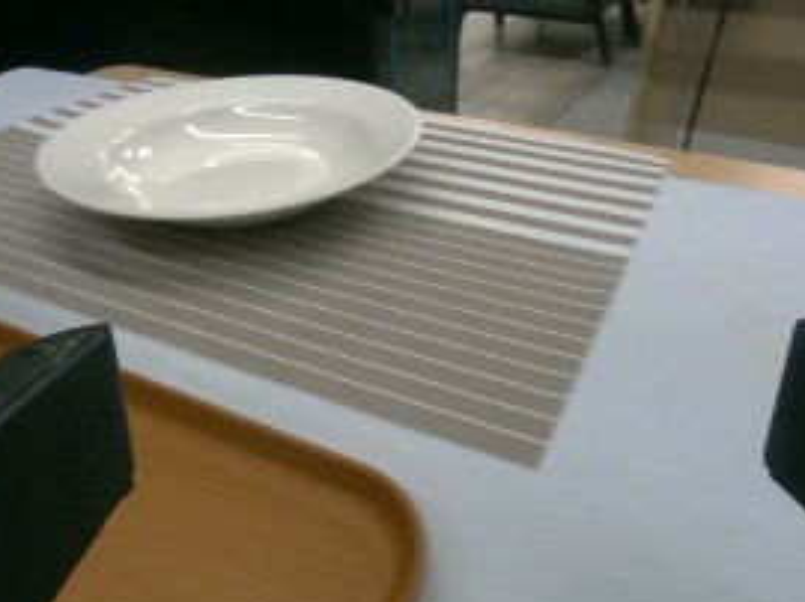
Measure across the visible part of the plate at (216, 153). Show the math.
True size ≈ 20.1 cm
Opposite edges: (37, 171), (419, 133)
Size in the image = √((419 - 37)² + (171 - 133)²) = 384 px
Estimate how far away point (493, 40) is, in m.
3.498
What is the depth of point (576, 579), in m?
0.185
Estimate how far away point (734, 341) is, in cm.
26.8
